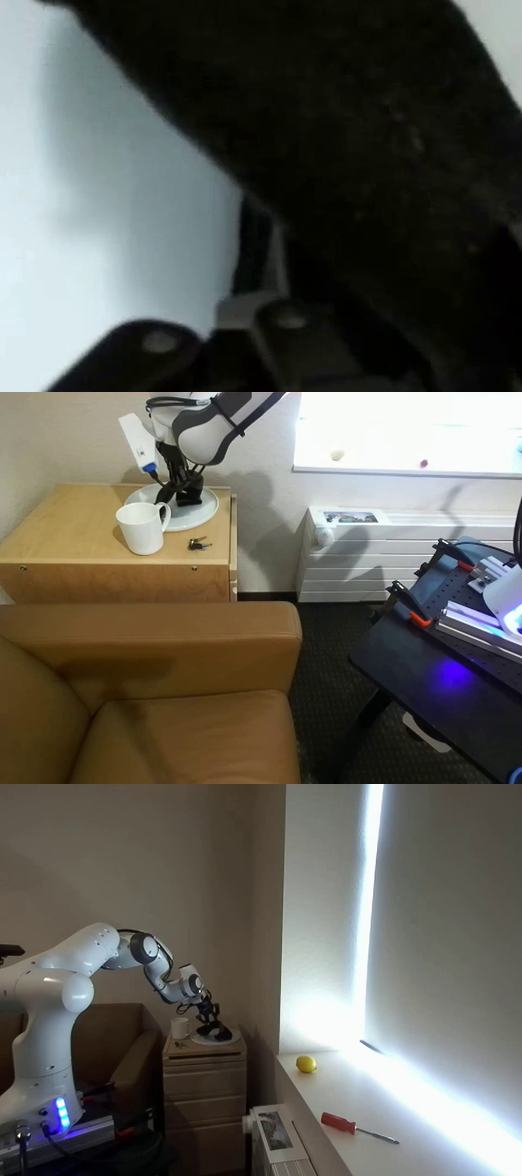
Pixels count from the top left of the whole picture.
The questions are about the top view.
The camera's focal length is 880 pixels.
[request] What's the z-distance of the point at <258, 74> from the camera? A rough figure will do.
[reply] 158 millimetres
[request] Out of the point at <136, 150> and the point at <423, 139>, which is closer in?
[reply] The point at <423, 139>
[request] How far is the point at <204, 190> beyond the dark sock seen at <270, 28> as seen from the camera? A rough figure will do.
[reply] 65 millimetres
